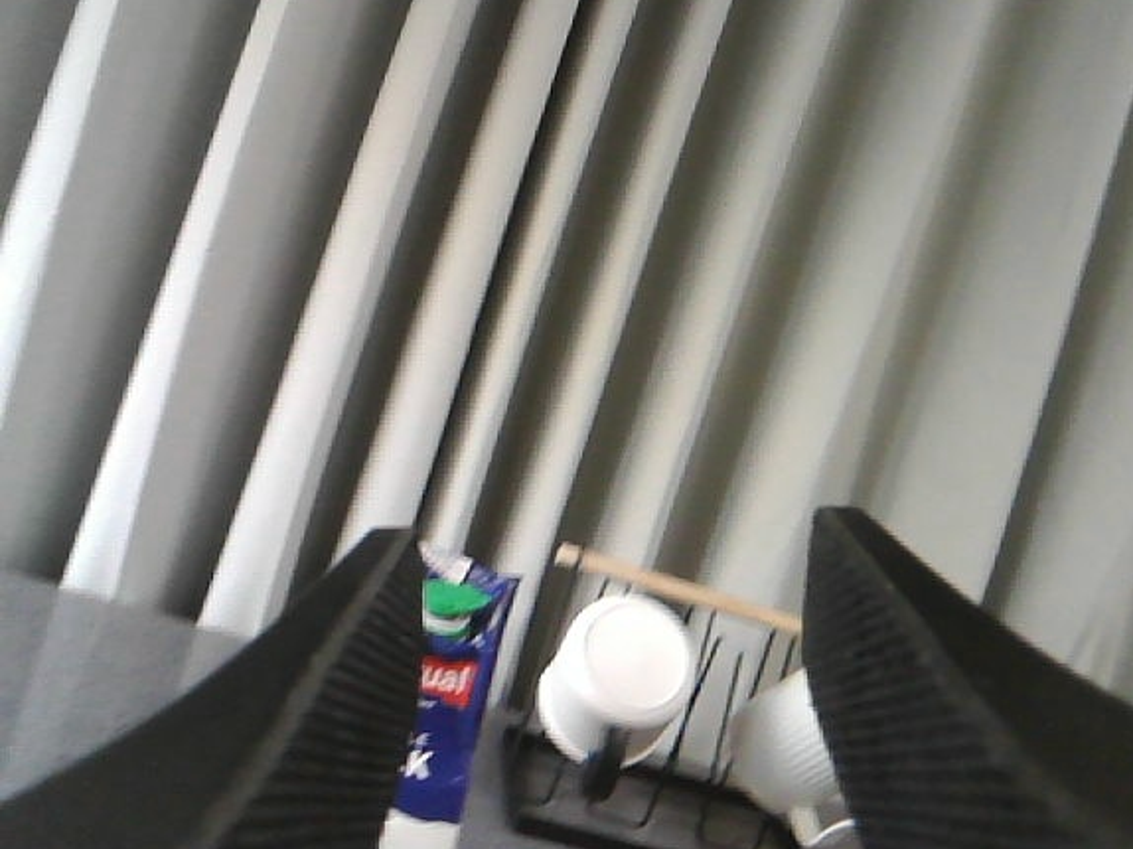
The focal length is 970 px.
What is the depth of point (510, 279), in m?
0.802
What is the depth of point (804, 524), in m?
0.848
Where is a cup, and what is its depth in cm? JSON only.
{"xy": [616, 684], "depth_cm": 60.8}
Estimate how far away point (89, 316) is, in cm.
77.6
